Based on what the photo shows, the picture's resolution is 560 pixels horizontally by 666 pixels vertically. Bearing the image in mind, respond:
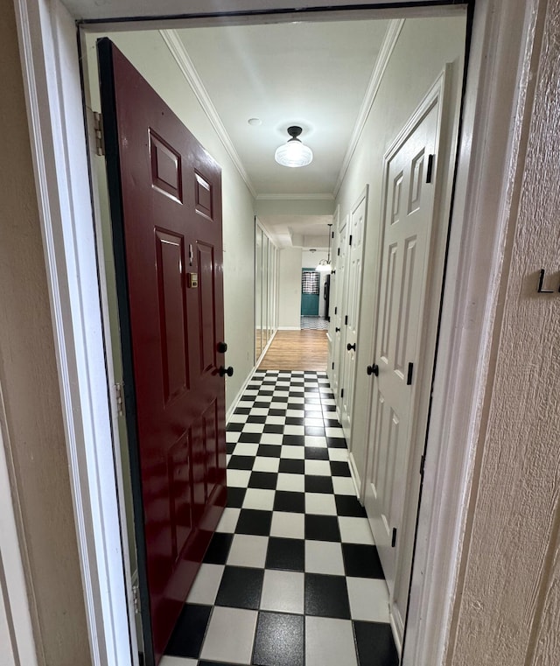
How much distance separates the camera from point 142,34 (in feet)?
4.36

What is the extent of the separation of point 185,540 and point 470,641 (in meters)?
1.04

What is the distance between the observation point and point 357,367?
2166mm

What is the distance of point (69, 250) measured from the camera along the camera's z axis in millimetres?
671

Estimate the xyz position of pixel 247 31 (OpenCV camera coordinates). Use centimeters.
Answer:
(-17, -153, 147)

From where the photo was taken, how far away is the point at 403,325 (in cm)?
123

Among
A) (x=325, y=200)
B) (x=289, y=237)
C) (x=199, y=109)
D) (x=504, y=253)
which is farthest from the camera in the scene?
(x=289, y=237)

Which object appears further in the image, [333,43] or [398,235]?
[333,43]

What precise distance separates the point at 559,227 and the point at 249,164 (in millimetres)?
3356

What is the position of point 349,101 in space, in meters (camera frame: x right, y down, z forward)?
(0.51, -1.68, 2.11)

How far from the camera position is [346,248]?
299cm

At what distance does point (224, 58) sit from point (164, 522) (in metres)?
2.37

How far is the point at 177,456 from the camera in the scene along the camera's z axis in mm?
1168

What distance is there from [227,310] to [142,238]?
1.95 m

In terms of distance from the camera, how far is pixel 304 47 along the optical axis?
160cm

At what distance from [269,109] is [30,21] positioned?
200 cm

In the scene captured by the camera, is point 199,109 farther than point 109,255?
Yes

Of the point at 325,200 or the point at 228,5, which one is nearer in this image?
the point at 228,5

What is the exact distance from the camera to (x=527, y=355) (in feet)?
2.01

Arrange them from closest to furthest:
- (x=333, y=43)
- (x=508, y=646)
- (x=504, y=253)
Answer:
(x=504, y=253), (x=508, y=646), (x=333, y=43)

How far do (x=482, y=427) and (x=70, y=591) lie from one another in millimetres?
1204

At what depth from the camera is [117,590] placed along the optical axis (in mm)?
871

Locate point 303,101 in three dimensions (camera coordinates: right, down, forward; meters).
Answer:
(0.17, -1.69, 2.11)
